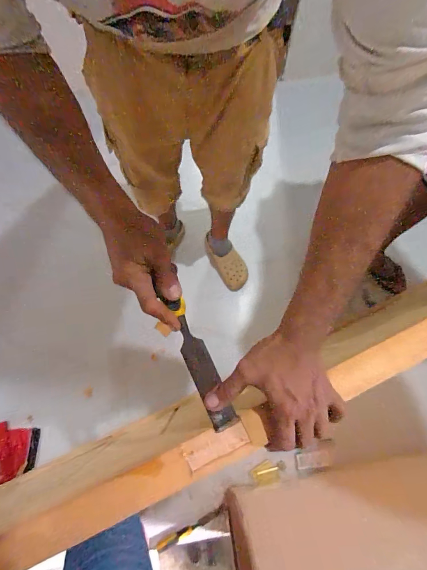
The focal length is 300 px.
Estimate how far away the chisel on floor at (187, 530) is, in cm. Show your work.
Edges: (153, 549), (223, 509)
Physical size ≈ 26.8 cm
Size in the image = √((223 − 153)² + (549 − 509)²) = 81 px
Distance from the camera = focal length × physical size ÷ size in the image = 300 × 26.8 ÷ 81 = 99.3 cm
